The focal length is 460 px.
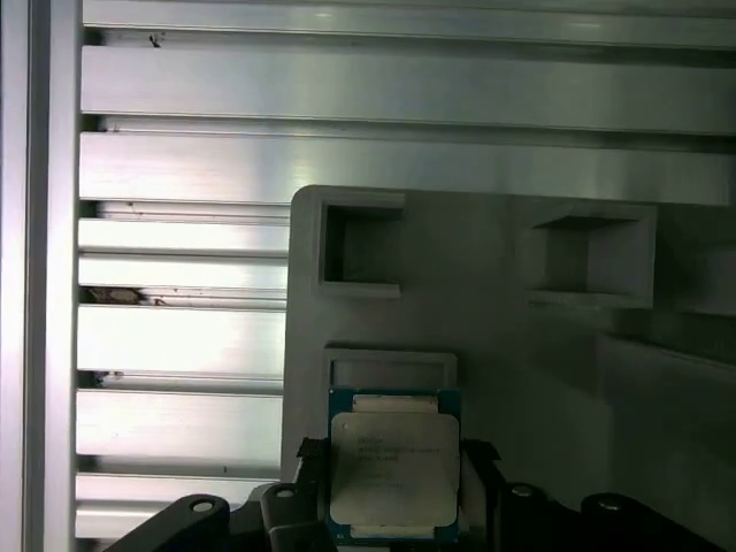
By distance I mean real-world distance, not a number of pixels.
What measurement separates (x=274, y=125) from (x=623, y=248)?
0.514 ft

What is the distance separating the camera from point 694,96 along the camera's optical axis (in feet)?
0.677

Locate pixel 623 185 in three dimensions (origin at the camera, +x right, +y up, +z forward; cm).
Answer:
(11.7, 4.4, 20.7)

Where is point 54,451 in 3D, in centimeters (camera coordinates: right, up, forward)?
(-14.5, -7.9, 20.9)

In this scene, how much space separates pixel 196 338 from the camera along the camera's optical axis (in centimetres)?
20.9

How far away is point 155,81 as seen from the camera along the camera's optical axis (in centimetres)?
20.5

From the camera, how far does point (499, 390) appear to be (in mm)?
204

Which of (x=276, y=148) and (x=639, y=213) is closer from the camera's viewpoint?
(x=639, y=213)

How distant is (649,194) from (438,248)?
10.1 centimetres

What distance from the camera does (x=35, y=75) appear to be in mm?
205

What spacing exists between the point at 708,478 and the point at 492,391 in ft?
0.355

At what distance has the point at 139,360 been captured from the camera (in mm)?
209

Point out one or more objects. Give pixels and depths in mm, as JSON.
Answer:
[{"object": "grey tray", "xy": [506, 334], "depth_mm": 203}, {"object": "cpu", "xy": [395, 466], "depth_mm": 146}]

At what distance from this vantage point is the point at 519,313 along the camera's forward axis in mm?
203

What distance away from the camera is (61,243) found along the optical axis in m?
0.207

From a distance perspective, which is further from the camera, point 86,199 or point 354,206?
point 86,199

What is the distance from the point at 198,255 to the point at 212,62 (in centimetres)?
8.8
